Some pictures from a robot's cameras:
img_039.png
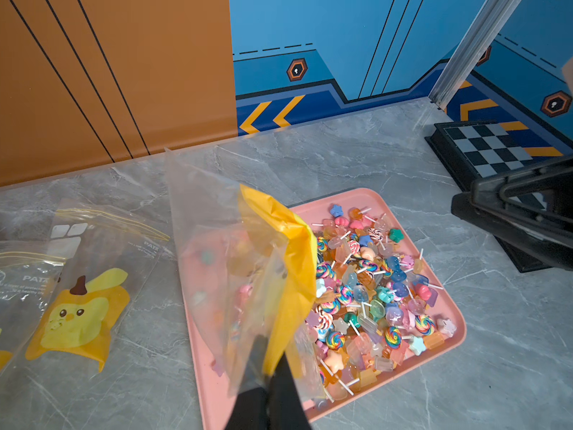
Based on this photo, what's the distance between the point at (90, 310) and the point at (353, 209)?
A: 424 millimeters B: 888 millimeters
A
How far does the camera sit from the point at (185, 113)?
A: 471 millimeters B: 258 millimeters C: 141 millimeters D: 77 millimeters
A
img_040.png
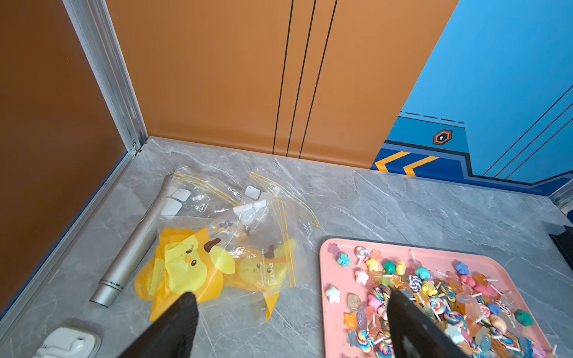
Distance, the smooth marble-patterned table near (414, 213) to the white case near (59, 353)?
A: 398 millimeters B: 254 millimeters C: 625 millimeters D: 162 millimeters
C
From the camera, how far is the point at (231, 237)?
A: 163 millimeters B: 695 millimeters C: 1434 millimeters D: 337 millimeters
D
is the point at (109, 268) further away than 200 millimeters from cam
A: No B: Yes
B
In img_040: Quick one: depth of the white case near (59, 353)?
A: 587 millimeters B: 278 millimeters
B
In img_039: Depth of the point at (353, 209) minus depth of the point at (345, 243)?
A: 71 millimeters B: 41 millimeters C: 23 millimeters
A
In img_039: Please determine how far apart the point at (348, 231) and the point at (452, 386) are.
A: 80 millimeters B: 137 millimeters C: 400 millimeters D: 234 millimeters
D
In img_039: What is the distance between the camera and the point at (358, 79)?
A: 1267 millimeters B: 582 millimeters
B
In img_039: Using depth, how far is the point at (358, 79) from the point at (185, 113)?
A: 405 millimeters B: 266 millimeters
A
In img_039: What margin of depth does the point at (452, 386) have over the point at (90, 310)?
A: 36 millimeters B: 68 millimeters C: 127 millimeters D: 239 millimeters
B
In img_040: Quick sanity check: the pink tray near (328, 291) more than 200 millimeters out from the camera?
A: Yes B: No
A
